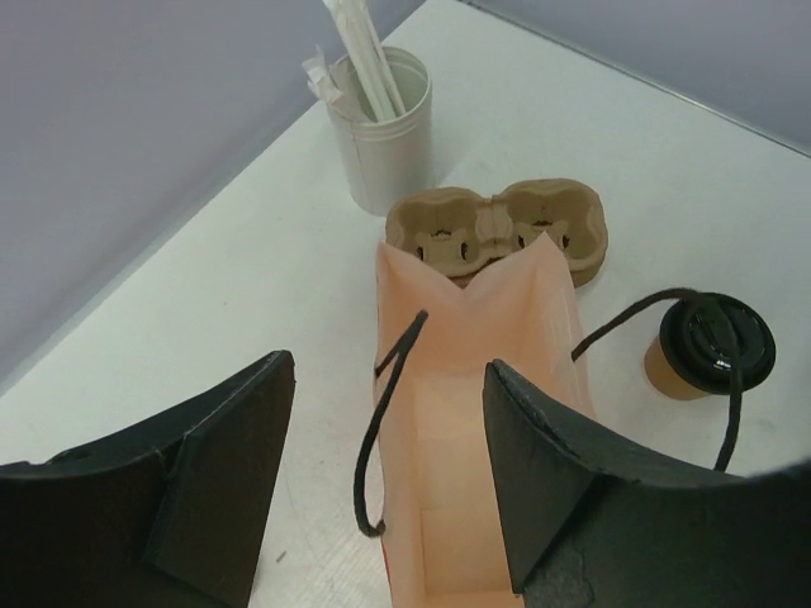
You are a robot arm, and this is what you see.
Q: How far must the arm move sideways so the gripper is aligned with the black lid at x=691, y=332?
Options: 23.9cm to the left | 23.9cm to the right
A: 23.9cm to the right
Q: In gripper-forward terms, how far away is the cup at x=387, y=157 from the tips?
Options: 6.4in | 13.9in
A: 13.9in
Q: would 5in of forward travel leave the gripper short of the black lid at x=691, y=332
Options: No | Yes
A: Yes
